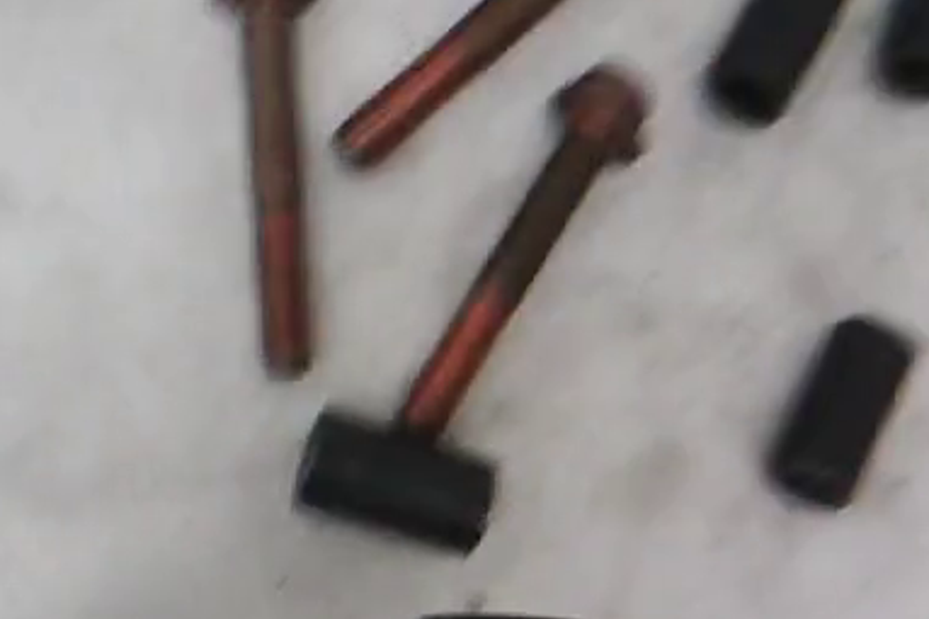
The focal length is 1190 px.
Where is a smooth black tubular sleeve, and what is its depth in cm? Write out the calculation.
Position in the image: (796, 1)
Edges: (743, 8), (819, 50)
Apparent size = sqrt((819 - 743)^2 + (50 - 8)^2) = 87 px
Actual size ≈ 1.5 cm
Depth = focal length * actual size / apparent size = 1190 * 1.5 / 87 = 20.5 cm
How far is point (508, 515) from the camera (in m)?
0.206
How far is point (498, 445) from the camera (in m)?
0.206
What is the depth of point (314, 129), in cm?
19.7
